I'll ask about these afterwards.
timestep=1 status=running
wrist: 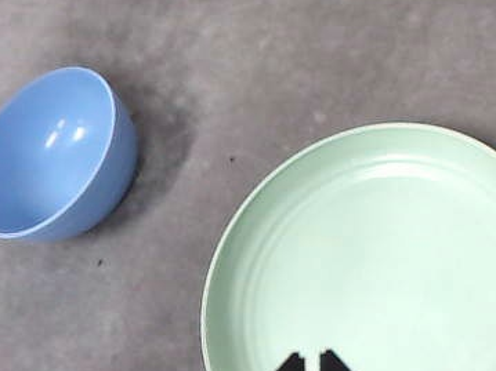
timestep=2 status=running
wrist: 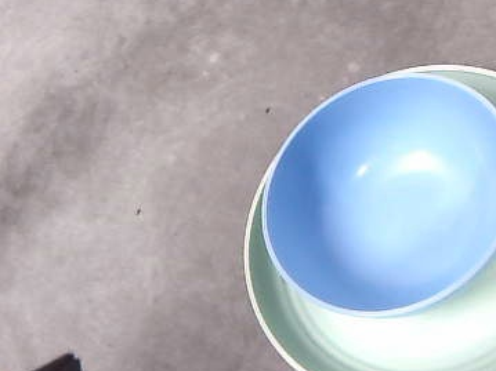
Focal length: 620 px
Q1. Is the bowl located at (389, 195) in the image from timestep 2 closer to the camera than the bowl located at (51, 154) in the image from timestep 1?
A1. Yes

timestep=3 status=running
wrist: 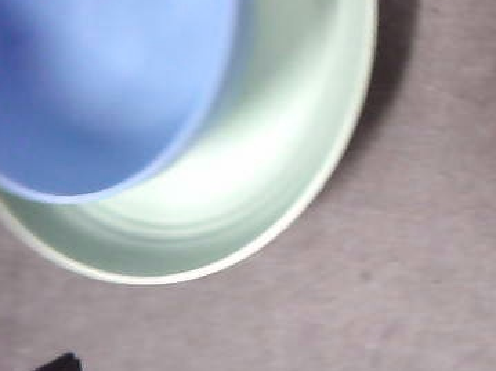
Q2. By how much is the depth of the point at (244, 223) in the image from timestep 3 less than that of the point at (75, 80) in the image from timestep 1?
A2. 9.4 inches

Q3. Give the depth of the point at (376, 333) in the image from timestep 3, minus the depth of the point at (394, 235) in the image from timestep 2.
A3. -4.4 inches

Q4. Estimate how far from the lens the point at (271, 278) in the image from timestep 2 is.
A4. 14.7 inches

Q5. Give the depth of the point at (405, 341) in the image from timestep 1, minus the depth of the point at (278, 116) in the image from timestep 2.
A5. -5.0 inches

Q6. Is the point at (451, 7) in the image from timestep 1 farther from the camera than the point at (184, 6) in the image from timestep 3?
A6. Yes

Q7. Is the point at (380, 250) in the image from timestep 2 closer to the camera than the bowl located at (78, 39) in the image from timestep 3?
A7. No

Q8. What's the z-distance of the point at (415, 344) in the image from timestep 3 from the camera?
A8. 9.3 inches

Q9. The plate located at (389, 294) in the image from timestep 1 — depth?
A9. 13.1 inches

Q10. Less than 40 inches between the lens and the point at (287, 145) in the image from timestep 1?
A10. Yes

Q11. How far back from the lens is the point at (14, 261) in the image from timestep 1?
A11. 19.9 inches

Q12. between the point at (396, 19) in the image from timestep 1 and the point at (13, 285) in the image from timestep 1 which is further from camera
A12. The point at (13, 285) in the image from timestep 1

